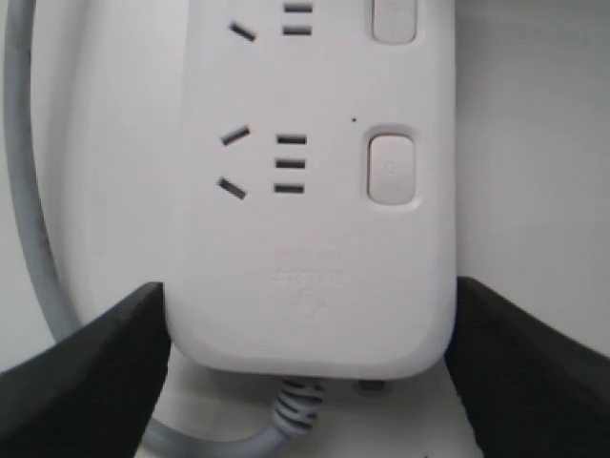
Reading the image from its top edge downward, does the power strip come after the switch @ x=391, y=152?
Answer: yes
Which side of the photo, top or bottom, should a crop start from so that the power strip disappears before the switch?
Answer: bottom
